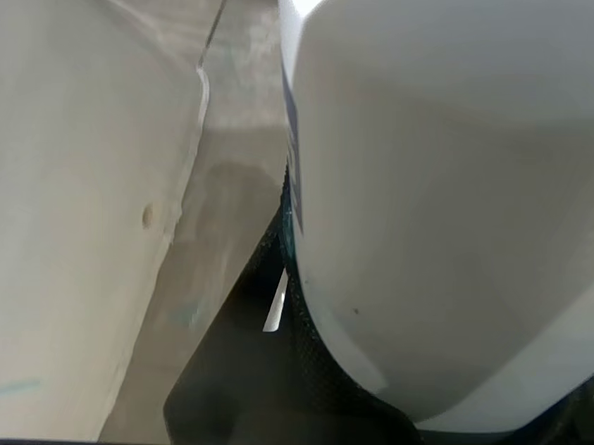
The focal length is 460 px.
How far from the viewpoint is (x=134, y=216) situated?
29.1cm

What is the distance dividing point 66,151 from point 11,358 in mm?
98

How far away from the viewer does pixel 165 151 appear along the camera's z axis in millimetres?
313

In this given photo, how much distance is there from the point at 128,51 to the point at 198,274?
148mm

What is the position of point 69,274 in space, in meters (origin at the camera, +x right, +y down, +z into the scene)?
(-0.115, 0.027, 0.247)

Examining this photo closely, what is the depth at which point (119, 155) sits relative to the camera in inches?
10.49

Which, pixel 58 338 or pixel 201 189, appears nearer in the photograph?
pixel 58 338

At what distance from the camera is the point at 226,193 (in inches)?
13.43

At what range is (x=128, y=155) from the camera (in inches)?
10.78

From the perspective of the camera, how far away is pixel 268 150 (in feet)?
1.141

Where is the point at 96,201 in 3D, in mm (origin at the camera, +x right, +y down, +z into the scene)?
(-105, -11, 254)

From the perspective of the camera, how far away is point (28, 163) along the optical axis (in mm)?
208

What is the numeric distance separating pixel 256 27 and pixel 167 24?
0.072m

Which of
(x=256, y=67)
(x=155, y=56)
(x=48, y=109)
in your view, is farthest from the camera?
(x=256, y=67)

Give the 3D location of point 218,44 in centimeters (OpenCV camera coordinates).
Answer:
(-6.2, -14.3, 37.4)

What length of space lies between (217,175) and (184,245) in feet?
0.184

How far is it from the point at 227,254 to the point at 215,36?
0.589 ft

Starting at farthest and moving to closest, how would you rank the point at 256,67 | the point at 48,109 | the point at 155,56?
the point at 256,67, the point at 155,56, the point at 48,109

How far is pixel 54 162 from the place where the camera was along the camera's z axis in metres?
0.221

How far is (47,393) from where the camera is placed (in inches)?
9.92

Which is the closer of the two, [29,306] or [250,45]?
[29,306]
